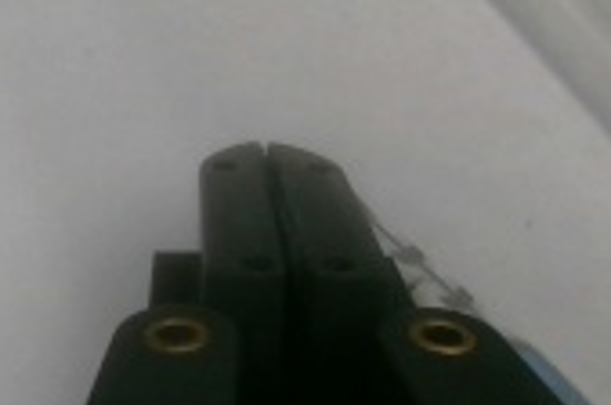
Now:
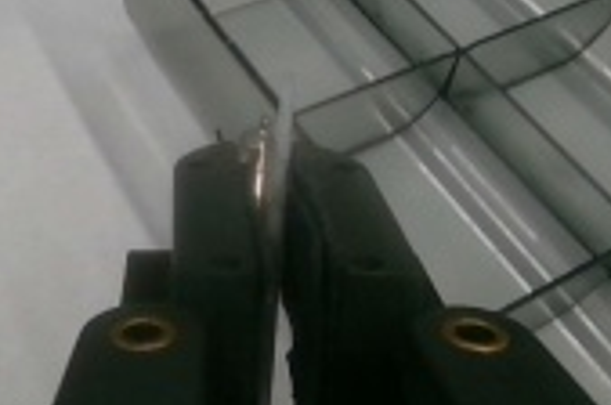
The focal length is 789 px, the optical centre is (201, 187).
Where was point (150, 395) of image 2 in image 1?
on the gripper
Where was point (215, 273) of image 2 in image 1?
on the gripper
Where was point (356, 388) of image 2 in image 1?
on the gripper
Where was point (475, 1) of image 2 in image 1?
out of view
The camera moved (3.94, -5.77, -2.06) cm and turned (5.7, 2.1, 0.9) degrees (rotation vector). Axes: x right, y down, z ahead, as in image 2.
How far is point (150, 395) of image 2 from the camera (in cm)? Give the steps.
Same point in image 1: it moves with the camera, so can't triangulate
Depth by eye ≈ 6.2 cm
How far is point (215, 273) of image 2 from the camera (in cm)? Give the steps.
Same point in image 1: it moves with the camera, so can't triangulate
Depth by eye ≈ 7.5 cm
